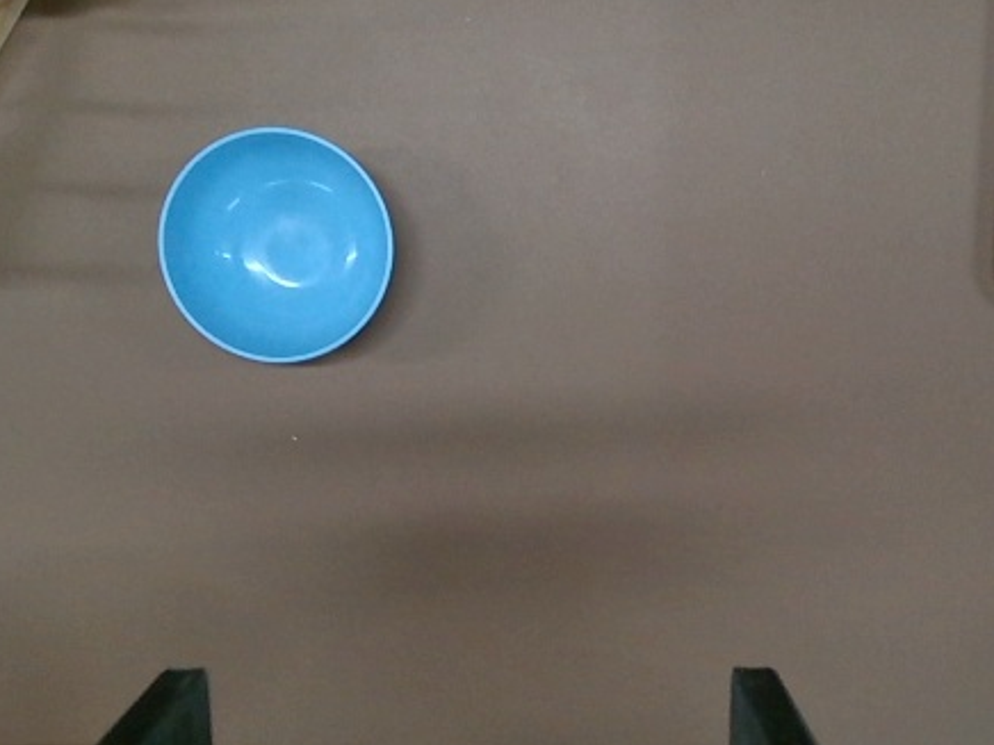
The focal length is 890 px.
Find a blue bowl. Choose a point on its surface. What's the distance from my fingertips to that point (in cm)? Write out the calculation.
Where the fingertips would meet: pixel (474, 687), depth: about 16.4 cm
Blue bowl: pixel (276, 242), depth: about 55.0 cm
Forward = object depth - fingertip depth = 55.0 - 16.4 = 38.6 cm
Right of the fingertips: about -14.7 cm
Down from the fingertips: about -13.2 cm
Straight-line distance = sqrt(forward^2 + right^2 + down^2) = sqrt(38.6^2 + (-14.7)^2 + (-13.2)^2) = 43.4 cm
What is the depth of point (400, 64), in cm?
55.0
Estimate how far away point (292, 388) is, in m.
0.573
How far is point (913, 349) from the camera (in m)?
0.577
